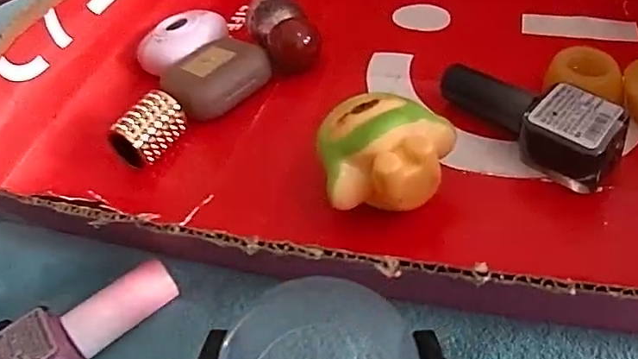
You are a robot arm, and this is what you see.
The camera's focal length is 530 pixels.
Prompt: If one person said the studded gold tube is left of the dark nail polish bottle near x=560, y=127 and another said the dark nail polish bottle near x=560, y=127 is left of the studded gold tube, which claim would be right, the first claim or the second claim?
Response: the first claim

Prompt: Suppose the studded gold tube is moved to where the dark red ball now sits. Which way does it go in the image, left or right?
Response: right

Prompt: Would shifting the dark nail polish bottle near x=560, y=127 a little to the right in the picture bring it closer to the dark red ball there?
Response: no

Prompt: If the photo were read like a map with north at the top, which of the dark nail polish bottle near x=560, y=127 or the dark red ball would be further north?
Response: the dark red ball

Prompt: Does the white round case near x=181, y=40 fall inside the left half of the frame?
Response: yes

